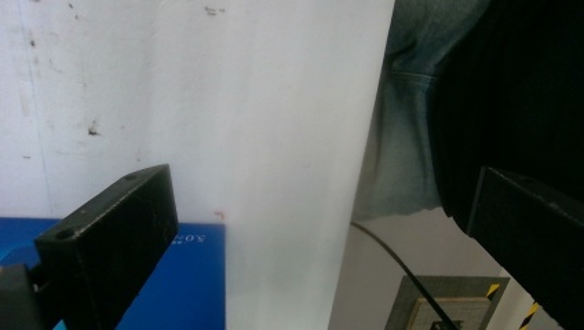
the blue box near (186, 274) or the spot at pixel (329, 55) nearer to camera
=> The blue box near (186, 274) sits closer.
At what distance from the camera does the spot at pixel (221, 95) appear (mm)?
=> 268 mm or so.
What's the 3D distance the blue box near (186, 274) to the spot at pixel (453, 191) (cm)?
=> approx 36.3 cm
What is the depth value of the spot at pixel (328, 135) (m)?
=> It's 0.302 m away.
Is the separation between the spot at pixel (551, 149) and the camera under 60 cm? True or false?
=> true
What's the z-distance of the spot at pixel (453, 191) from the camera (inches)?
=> Maybe 16.4 in.
